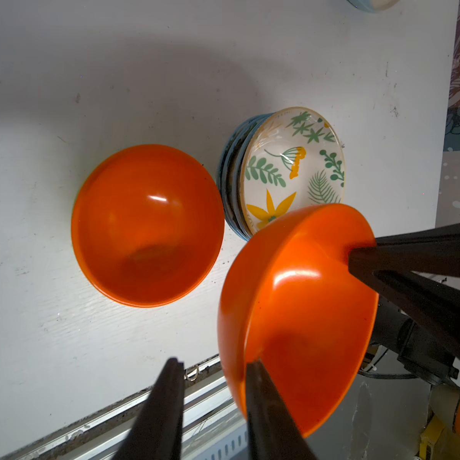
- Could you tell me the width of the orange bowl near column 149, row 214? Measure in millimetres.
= 111
